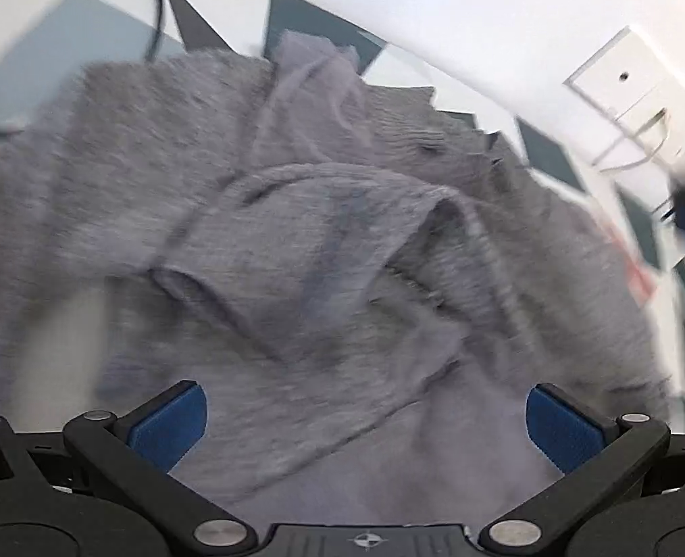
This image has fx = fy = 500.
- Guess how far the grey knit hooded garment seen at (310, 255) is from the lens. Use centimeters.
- 23.1 cm.
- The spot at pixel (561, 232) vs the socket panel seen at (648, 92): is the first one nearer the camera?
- Yes.
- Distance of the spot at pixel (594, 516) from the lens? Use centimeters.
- 6.0 cm.
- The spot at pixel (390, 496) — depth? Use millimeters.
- 207 mm.
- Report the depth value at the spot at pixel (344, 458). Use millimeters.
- 207 mm.
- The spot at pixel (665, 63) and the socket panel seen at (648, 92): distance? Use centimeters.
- 4.2 cm.
